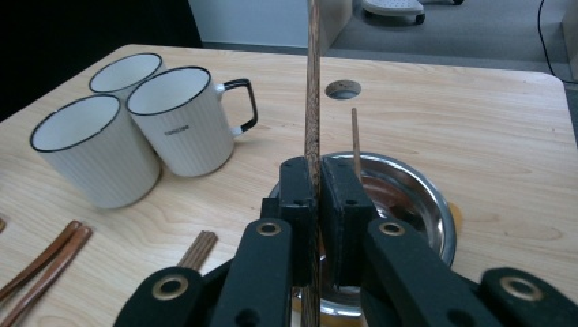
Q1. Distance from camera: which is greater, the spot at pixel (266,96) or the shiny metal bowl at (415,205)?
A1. The spot at pixel (266,96)

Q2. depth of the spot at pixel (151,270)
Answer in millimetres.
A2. 268mm

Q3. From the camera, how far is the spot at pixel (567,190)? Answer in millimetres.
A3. 255mm

